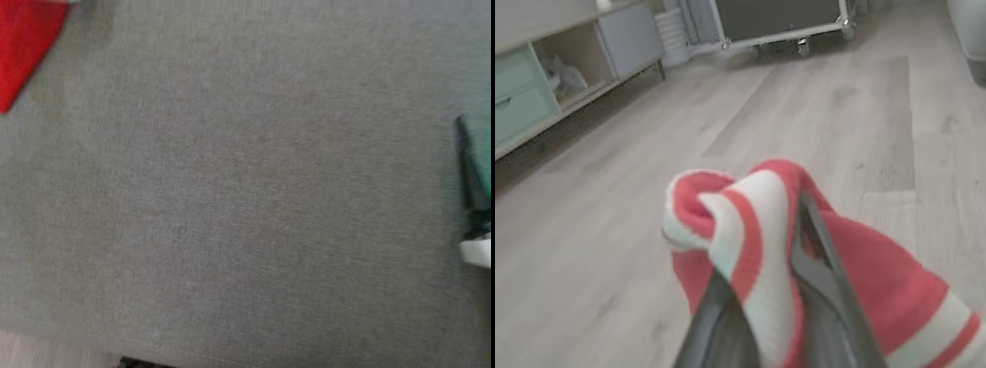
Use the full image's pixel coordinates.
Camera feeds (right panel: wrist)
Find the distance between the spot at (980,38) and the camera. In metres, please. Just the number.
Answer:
1.412
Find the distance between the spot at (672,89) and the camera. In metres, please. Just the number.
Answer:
2.563
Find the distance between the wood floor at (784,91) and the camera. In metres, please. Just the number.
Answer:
2.028
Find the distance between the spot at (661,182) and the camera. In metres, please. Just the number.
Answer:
1.518
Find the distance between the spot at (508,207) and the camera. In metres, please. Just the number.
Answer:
1.665
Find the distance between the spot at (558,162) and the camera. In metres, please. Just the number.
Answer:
1.962
